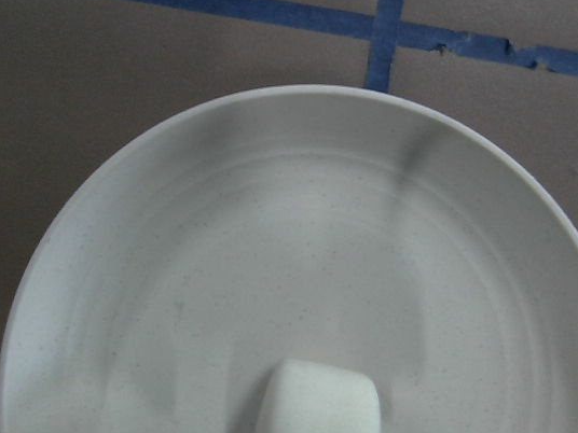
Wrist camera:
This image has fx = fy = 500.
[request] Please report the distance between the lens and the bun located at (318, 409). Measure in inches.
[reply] 6.0 inches
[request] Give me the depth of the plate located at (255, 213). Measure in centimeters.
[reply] 18.3 centimeters
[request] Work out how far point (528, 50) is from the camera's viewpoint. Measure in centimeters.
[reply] 19.3 centimeters
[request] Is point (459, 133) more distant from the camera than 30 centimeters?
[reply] no
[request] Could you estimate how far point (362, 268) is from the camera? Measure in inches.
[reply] 7.2 inches
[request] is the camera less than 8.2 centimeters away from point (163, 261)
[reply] no
